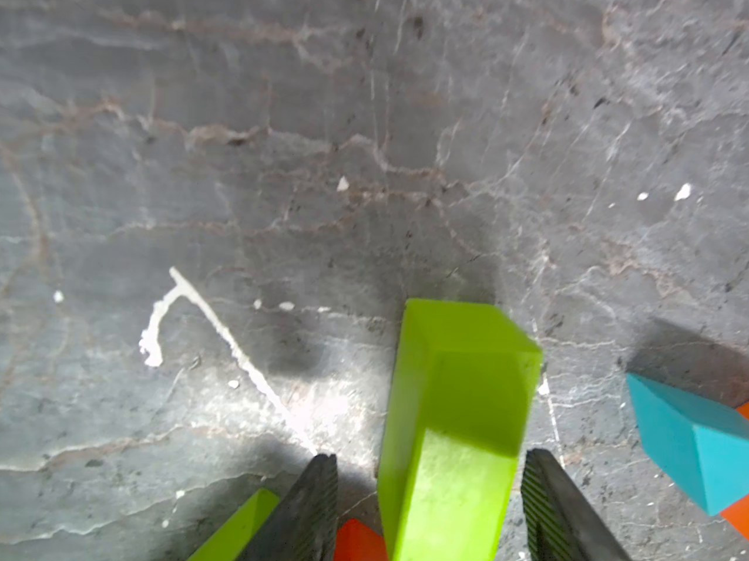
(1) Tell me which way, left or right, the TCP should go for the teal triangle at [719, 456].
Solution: Right
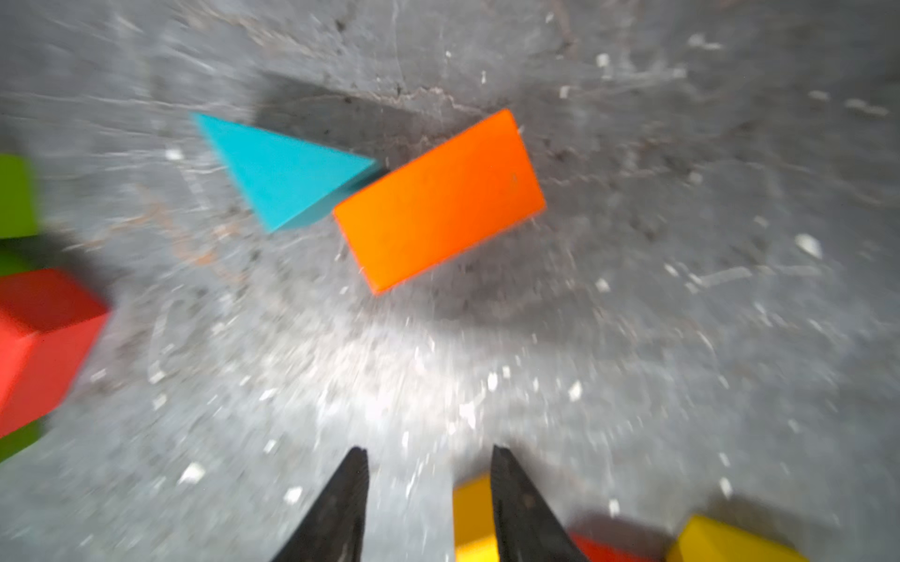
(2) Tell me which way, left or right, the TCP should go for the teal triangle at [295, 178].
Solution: Left
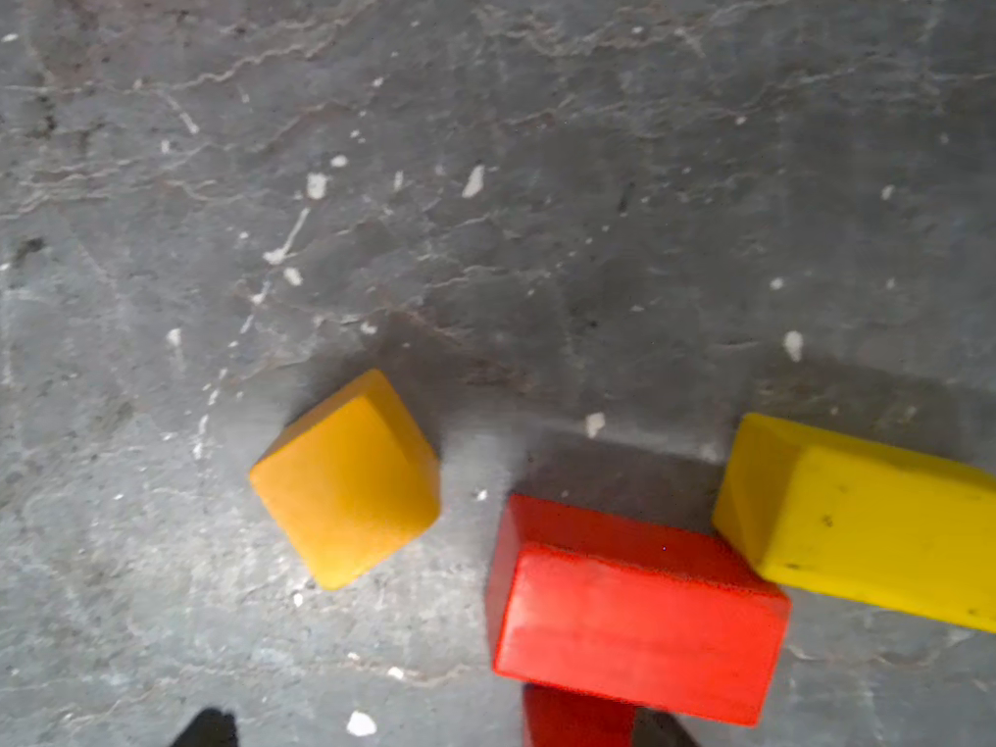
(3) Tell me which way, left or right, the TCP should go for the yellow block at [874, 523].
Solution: Right
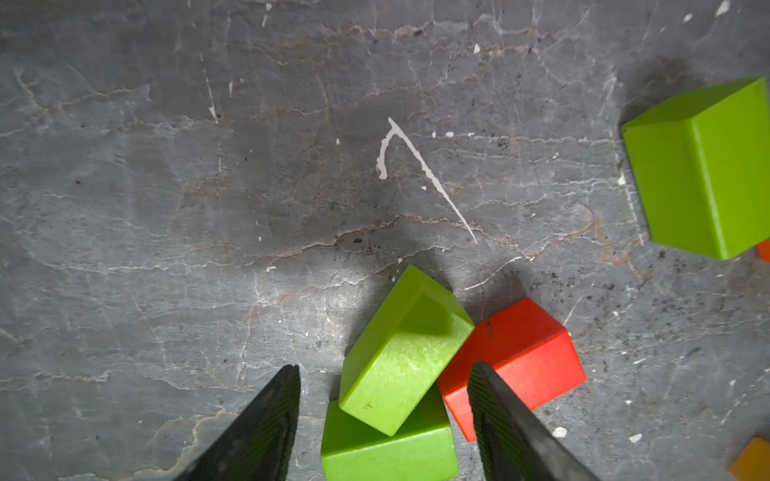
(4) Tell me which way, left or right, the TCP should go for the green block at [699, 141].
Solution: Right
